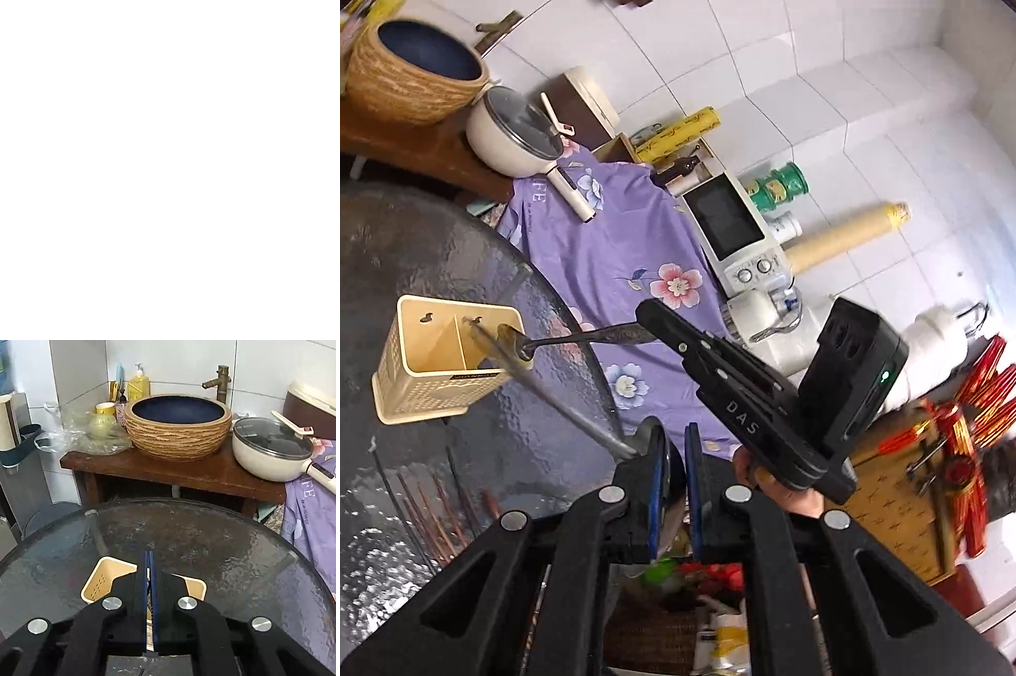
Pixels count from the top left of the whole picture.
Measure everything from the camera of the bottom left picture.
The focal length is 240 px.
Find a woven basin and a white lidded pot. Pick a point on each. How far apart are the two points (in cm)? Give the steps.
Woven basin: at (178, 425), depth ≈ 69.1 cm
White lidded pot: at (271, 453), depth ≈ 61.4 cm
Offset in the image plane ≈ 27.8 cm
Depth offset = 69.1 - 61.4 = 7.7 cm
Distance = sqrt(offset in the image plane^2 + depth offset^2) = sqrt(27.8^2 + 7.7^2) = 28.8 cm
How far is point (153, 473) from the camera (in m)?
0.77
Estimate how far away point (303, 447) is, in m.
0.63
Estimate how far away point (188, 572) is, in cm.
47.5
